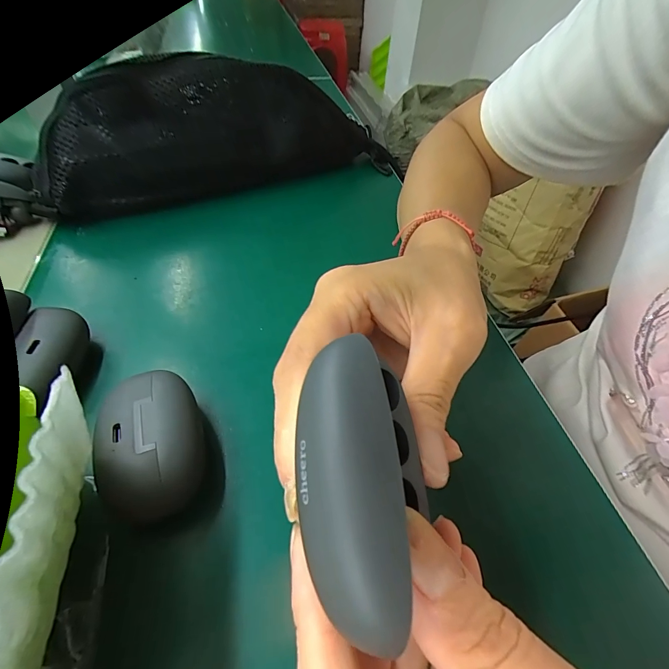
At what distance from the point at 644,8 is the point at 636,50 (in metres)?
0.016

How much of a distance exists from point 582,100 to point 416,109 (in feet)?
3.699

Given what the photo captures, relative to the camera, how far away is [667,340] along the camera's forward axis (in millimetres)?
205

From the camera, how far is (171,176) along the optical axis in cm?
29.5

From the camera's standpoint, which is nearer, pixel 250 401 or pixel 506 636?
pixel 506 636

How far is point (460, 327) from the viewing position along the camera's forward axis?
0.437ft

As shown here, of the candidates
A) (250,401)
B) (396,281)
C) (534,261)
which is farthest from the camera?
(534,261)

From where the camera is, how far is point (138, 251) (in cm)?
32.8

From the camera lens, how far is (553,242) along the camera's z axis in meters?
0.890

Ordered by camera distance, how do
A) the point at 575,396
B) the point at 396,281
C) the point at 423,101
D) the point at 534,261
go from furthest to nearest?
the point at 423,101
the point at 534,261
the point at 575,396
the point at 396,281

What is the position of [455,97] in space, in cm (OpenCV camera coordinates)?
(43.1, -84.2, 129.3)

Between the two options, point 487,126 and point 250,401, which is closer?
point 250,401

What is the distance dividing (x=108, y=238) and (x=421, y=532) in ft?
1.079

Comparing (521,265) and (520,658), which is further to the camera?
(521,265)

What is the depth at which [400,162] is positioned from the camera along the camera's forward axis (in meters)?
1.170

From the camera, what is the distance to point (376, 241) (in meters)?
0.444

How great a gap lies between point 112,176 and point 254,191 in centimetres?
11.3

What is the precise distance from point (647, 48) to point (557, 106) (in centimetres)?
5.1

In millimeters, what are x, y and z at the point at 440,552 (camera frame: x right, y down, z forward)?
(25, 52, 87)

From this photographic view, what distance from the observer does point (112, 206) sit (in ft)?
0.948

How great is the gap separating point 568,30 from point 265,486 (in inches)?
11.80

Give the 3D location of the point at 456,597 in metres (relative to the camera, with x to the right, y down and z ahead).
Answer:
(0.028, 0.059, 0.082)

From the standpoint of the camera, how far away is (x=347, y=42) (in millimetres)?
2188
